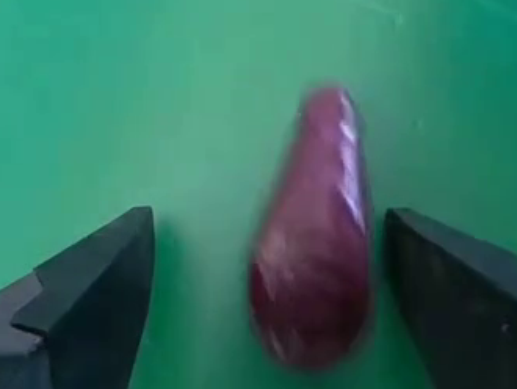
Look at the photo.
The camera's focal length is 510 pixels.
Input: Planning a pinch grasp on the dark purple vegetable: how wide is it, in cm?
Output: 1.9 centimetres.
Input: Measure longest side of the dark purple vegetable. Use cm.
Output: 5.4 centimetres.
